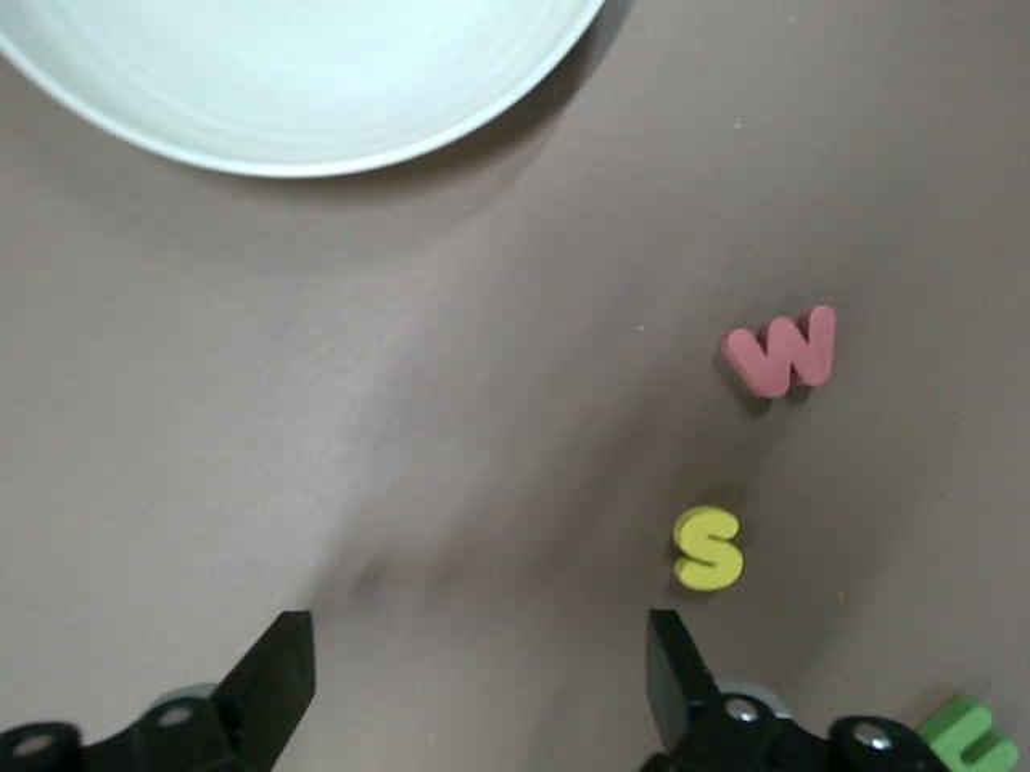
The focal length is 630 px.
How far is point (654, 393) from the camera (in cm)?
19.9
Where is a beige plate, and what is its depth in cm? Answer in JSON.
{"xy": [308, 81], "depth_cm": 18.2}
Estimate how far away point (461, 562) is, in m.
0.196
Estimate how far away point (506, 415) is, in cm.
19.6
